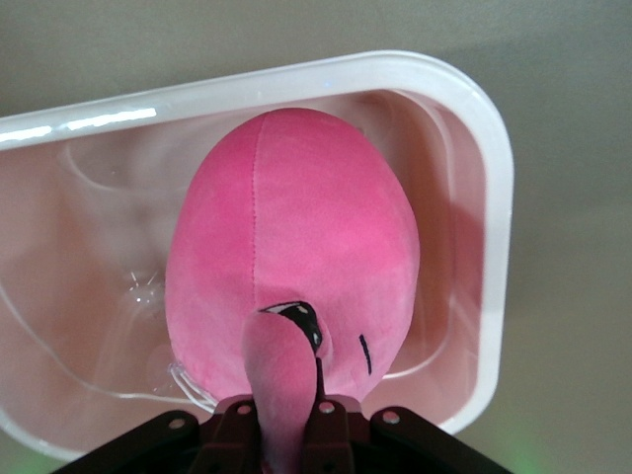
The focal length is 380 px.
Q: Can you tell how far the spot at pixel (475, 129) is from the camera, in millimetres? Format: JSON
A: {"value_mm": 150}
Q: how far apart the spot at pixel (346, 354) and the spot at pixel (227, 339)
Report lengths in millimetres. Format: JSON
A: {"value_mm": 50}
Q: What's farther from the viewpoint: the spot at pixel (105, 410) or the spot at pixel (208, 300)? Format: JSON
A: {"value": "spot at pixel (105, 410)"}
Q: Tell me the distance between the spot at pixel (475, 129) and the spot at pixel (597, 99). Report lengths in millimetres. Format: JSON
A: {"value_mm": 197}
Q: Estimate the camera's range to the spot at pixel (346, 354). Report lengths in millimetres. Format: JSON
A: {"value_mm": 159}
